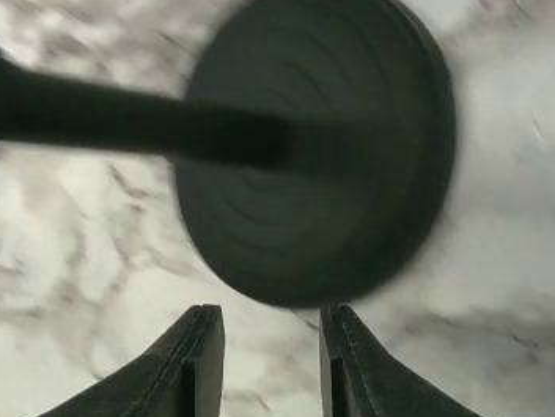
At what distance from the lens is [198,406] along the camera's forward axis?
0.107m

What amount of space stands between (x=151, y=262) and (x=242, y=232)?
6.9 cm

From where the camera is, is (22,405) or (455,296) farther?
(22,405)

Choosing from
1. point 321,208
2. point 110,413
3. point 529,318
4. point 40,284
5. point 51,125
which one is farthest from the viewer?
point 40,284

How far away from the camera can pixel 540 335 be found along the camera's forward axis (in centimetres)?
16.1

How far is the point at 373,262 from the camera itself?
18.4 centimetres

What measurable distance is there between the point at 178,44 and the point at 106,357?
0.145m

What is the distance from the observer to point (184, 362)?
0.340 feet

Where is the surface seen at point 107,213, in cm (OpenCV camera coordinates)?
(-7.8, 0.2, 28.5)

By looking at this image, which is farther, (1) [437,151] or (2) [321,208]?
(2) [321,208]

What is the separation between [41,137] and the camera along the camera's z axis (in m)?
0.131

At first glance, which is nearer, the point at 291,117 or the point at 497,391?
the point at 497,391

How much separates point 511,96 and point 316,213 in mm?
66

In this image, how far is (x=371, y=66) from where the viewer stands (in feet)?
0.590

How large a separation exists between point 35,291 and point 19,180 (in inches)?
2.39

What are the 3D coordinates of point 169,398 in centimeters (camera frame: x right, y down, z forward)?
(-1.6, 2.8, 8.9)

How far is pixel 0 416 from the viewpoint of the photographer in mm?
352

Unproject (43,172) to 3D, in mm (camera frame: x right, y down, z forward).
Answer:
(-120, -18, 320)

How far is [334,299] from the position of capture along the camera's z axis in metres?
0.196

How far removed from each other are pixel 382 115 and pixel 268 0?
0.202 ft

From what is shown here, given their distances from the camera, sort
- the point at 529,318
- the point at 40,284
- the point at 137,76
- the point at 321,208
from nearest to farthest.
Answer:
1. the point at 529,318
2. the point at 321,208
3. the point at 137,76
4. the point at 40,284

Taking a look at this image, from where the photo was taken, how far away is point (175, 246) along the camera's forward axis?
10.06 inches

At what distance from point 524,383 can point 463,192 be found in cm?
5.5
